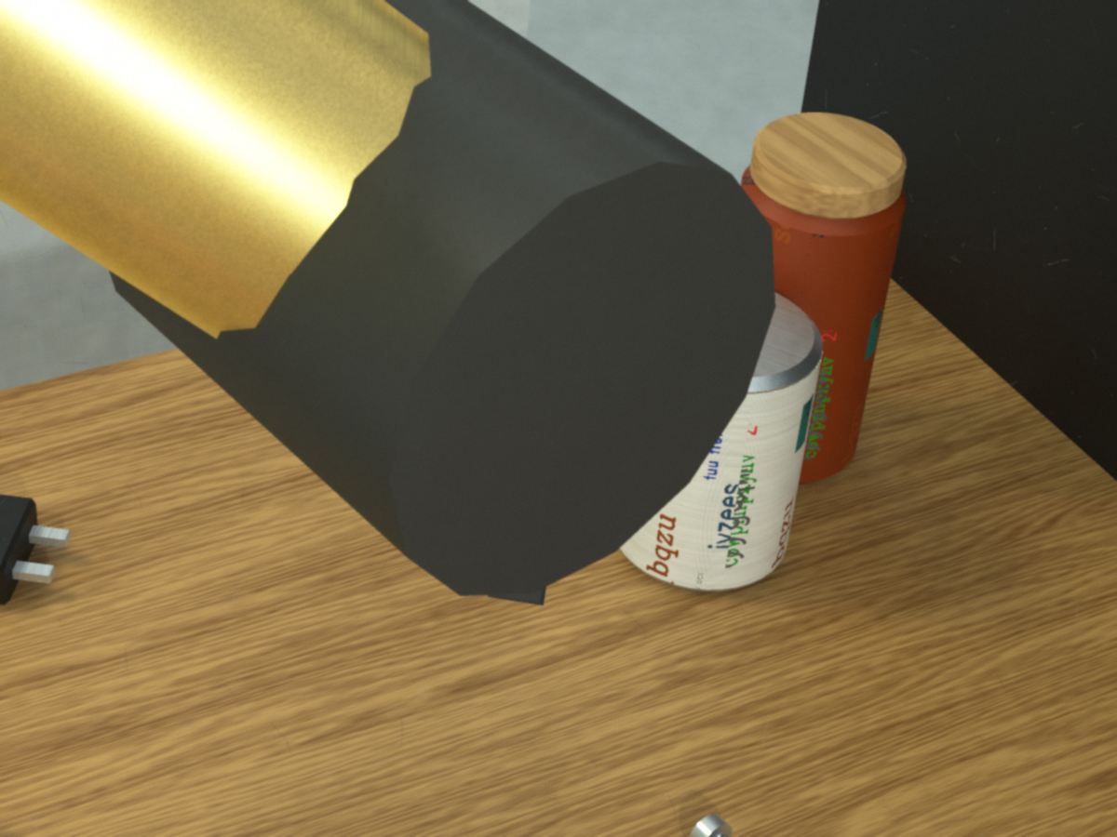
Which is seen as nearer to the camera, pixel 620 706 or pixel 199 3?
pixel 199 3

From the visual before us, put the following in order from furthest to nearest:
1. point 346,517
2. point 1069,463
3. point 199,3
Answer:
point 1069,463
point 346,517
point 199,3

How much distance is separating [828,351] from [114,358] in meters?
0.639

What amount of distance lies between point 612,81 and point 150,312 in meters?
2.747

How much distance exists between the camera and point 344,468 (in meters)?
0.361

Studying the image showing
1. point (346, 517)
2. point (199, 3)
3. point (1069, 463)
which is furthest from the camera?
point (1069, 463)

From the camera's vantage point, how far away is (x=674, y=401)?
0.386 meters

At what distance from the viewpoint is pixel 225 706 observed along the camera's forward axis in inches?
33.72

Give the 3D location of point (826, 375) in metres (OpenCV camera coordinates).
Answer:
(0.112, -0.018, 0.947)

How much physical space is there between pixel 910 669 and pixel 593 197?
0.590 metres

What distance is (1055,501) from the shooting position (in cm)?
99.5

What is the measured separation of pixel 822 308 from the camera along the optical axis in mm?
925

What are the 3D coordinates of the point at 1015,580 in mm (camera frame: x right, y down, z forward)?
(192, 68, 950)

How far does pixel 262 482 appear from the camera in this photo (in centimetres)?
96.3

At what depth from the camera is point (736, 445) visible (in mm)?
878

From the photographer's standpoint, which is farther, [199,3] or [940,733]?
[940,733]

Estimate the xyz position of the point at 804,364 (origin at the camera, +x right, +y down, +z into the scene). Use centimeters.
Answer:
(9.5, -2.1, 87.5)

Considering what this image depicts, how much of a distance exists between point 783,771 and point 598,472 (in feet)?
1.613

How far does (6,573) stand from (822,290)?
34.3 cm

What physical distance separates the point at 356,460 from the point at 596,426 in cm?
4.4

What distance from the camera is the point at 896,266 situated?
111.9 cm

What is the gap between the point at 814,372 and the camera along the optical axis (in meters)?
0.879
